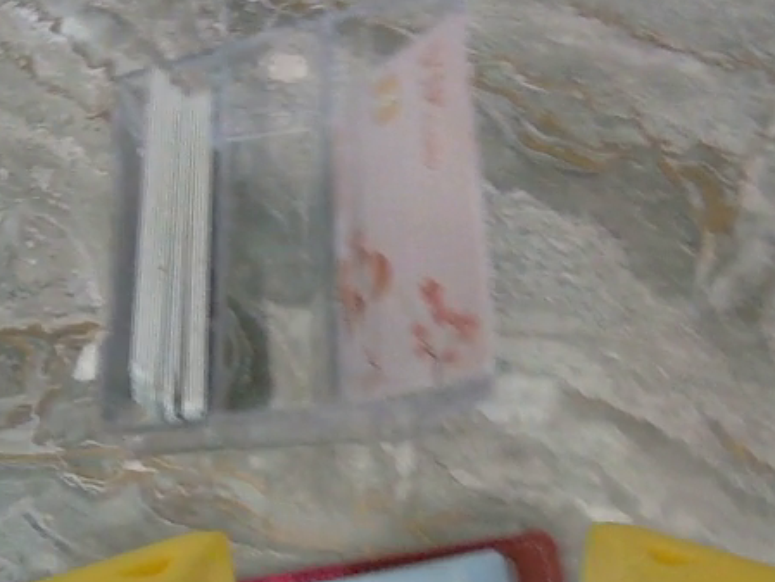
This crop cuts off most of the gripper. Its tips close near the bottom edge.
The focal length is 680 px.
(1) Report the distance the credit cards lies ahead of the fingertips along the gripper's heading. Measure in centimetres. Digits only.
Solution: 8.6
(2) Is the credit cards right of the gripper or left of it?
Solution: left
